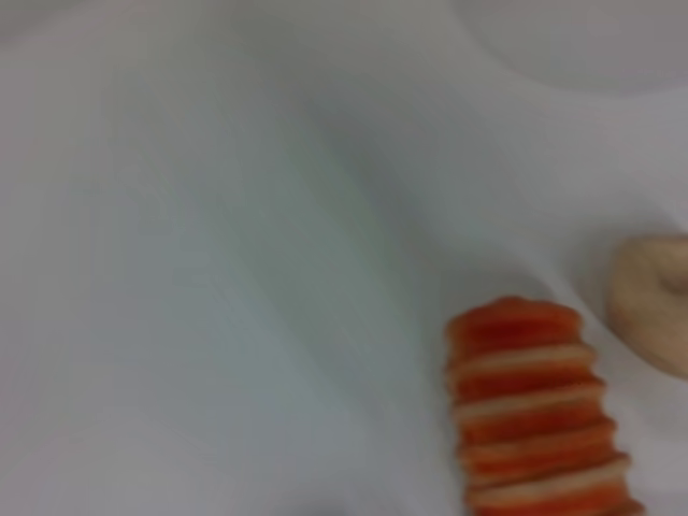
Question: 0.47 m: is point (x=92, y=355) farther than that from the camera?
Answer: no

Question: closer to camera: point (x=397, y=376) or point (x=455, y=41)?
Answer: point (x=397, y=376)

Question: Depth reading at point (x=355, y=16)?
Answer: 0.326 m

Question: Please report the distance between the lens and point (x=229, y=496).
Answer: 0.267 m

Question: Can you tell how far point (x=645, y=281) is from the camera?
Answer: 0.263 m

